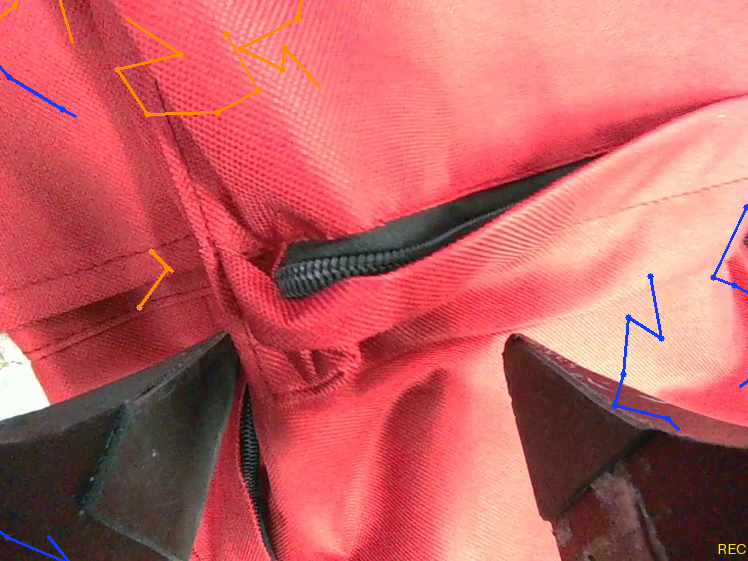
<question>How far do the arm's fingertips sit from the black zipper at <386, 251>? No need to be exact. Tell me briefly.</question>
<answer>About 4 centimetres from the black zipper at <386, 251>.</answer>
